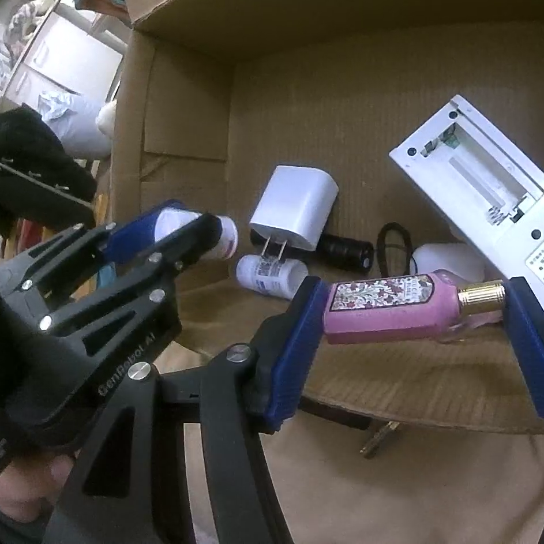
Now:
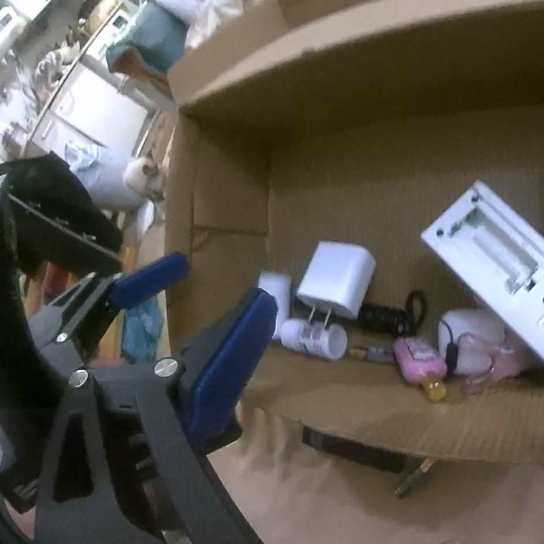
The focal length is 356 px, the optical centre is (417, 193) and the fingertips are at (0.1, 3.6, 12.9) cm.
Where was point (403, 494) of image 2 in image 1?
[370, 454]
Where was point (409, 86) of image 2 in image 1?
out of view
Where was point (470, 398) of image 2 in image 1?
[444, 348]
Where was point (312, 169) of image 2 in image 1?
[277, 88]
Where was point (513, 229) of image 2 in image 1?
[498, 150]
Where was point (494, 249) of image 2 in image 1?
[475, 173]
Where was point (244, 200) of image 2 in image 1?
[202, 124]
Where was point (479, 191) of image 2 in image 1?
[459, 106]
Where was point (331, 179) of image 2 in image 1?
[297, 98]
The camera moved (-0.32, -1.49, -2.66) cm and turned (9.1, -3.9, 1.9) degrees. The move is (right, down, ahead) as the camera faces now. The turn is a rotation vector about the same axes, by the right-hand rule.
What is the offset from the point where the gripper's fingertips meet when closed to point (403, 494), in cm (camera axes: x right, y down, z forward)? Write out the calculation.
Match in image 1: (370, 454)
Lens distortion: too large to triangulate
Depth by eye: about 17.8 cm
Right of the camera: about -1.0 cm
Down from the camera: about 20.5 cm
From the fingertips = (right, down, depth) - fingertips = (-1.0, 20.5, 17.8) - (0.1, 3.6, 12.9) = (-1.1, 16.9, 4.9) cm
Between the fingers? no
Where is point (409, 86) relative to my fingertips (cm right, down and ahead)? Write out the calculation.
Match in image 1: out of view, so can't triangulate
Depth by eye: about 20.7 cm
Right of the camera: about -0.5 cm
Down from the camera: about -6.4 cm
From the fingertips = (right, down, depth) - fingertips = (-0.5, -6.4, 20.7) - (0.1, 3.6, 12.9) = (-0.6, -10.0, 7.8) cm
Between the fingers? no
